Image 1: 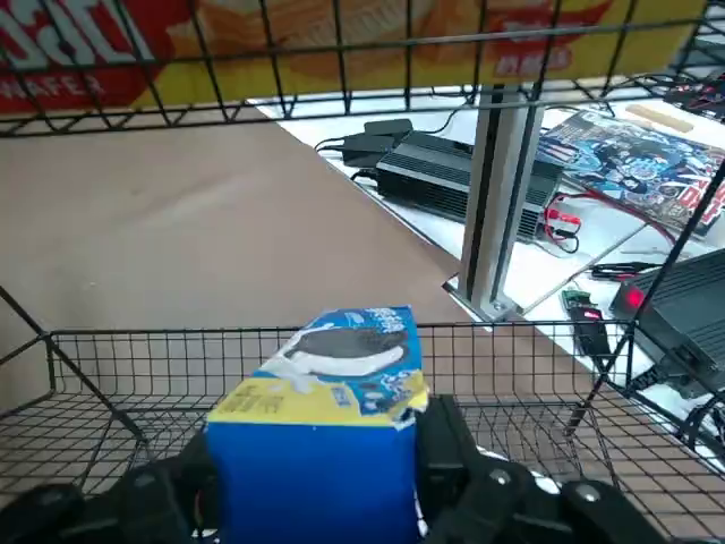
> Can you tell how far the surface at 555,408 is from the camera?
41.2 cm
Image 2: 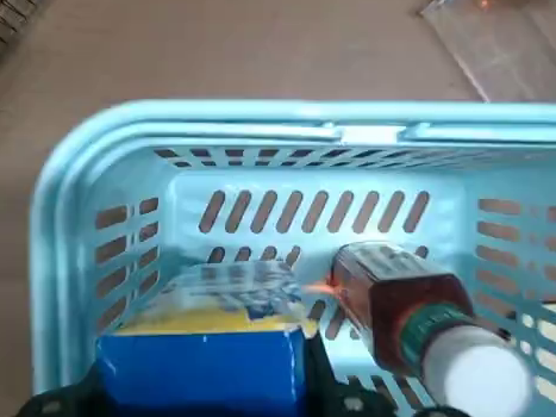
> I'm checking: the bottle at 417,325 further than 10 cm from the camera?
yes
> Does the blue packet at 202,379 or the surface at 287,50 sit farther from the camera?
the surface at 287,50
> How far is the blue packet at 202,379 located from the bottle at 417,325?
16.0 cm
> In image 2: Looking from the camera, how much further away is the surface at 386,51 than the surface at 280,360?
27.5 cm
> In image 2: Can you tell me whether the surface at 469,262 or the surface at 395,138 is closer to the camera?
the surface at 395,138
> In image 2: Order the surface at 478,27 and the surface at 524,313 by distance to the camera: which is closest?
the surface at 524,313
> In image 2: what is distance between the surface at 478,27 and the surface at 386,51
8.1 cm
